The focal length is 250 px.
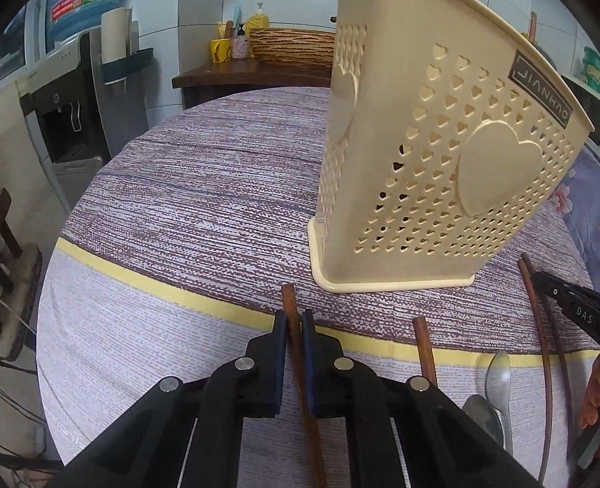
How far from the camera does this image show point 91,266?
13.1cm

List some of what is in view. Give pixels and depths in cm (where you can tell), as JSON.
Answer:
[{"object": "cream plastic utensil holder", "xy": [433, 147], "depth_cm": 7.0}, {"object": "brown wooden chopstick", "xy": [290, 306]}, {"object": "water dispenser", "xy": [67, 119]}]

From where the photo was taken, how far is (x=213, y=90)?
24.24 inches

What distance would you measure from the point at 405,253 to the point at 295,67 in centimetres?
71.0

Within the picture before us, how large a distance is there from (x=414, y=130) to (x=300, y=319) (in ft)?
0.35

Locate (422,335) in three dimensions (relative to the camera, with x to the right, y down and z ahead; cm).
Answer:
(7.3, 5.3, 12.6)

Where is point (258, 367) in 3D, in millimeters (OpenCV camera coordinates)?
(-14, 41, 74)

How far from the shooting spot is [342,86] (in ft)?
0.26

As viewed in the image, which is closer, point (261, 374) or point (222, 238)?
point (261, 374)

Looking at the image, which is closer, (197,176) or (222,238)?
(222,238)

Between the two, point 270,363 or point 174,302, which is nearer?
point 270,363

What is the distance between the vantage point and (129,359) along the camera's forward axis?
0.326 ft

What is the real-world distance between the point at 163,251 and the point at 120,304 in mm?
48

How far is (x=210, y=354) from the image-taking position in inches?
4.36

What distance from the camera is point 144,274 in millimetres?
135

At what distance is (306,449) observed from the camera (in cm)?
8.5

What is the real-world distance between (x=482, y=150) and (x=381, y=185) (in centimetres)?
4.4

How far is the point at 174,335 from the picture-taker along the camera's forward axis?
0.11 m
